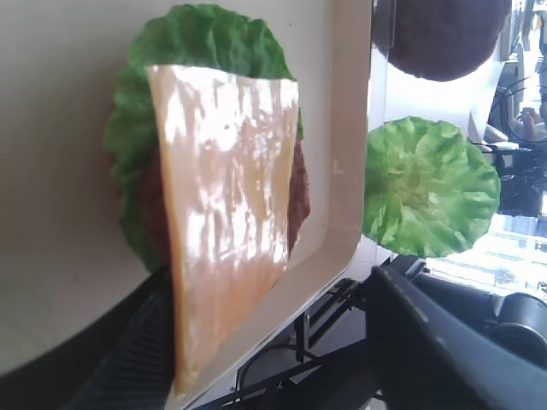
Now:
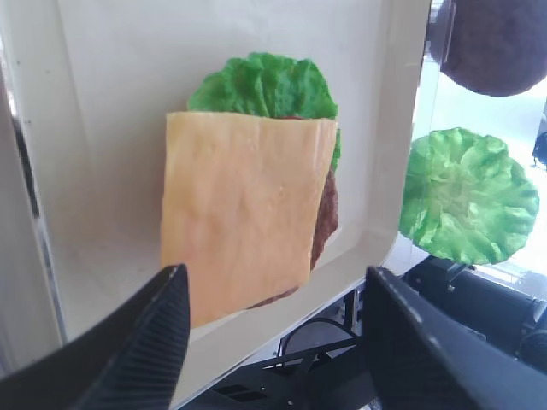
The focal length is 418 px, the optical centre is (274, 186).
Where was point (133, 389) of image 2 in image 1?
on the gripper
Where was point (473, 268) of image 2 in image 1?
[428, 271]
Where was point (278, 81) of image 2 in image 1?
[232, 41]
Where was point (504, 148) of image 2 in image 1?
[457, 132]
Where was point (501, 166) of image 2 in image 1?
[456, 151]
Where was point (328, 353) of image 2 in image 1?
[291, 378]
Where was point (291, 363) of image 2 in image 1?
[252, 395]
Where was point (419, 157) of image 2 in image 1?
[373, 151]
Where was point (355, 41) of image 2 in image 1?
[304, 20]
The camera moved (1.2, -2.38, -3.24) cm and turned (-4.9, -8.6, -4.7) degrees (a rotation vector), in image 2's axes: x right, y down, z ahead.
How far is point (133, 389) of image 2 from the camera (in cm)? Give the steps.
Match in image 1: it moves with the camera, so can't triangulate
Estimated depth ≈ 7.8 cm
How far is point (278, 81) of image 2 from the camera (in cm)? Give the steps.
Match in image 1: (232, 41)
Lens distortion: small
Corrected for the turn = (232, 41) rotated by (4.9, 8.6, 4.7) degrees = (308, -1)
Disparity in y = -1 - 81 = -82 px
Pixels from centre = -1 - 186 = -187 px
Depth = (focal length * move down - pixels from centre * move ahead) / disparity = (418 * (-2.38) - (-187) * (-3.24)) / (-82) = (-994.84 - 605.88) / (-82) = -1600.72 / (-82) = 19.5 cm
